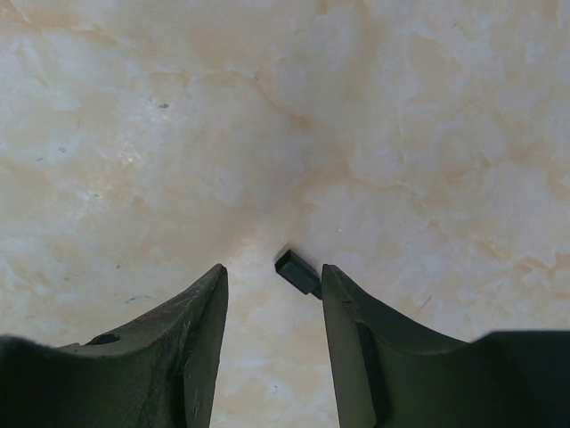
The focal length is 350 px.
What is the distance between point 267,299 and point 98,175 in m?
0.115

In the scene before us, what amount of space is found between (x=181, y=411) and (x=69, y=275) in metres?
0.151

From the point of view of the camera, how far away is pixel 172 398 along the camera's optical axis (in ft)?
0.229

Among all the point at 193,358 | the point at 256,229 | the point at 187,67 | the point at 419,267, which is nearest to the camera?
the point at 193,358

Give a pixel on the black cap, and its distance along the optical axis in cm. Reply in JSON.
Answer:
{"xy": [298, 271], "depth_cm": 19.7}

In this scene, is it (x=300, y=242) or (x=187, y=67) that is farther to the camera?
(x=300, y=242)

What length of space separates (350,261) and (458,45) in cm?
12.8

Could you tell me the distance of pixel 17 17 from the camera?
0.487 ft

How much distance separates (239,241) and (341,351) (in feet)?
0.350

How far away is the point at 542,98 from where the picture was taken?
0.189 meters

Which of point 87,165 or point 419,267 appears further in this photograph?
point 419,267

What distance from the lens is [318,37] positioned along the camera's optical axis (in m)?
0.165

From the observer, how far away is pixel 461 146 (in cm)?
19.3

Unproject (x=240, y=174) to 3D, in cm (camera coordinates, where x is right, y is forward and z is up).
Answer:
(-2.3, 18.3, 2.2)

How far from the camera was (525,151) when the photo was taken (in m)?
0.199

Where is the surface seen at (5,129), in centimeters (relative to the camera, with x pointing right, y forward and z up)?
(-13.2, 16.3, 4.1)

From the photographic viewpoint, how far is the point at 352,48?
169mm

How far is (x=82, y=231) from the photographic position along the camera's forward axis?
0.184 m
